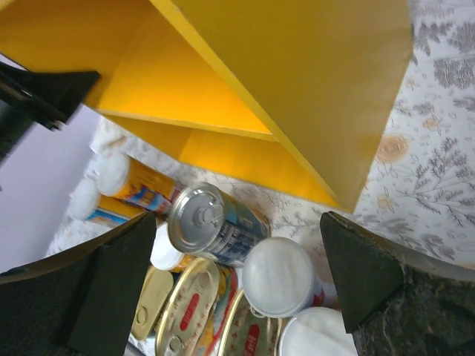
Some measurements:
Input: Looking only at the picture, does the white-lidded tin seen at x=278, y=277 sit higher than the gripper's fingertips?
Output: no
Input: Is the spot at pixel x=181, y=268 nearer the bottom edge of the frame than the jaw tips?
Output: yes
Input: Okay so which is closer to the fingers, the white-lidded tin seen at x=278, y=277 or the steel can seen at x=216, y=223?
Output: the white-lidded tin
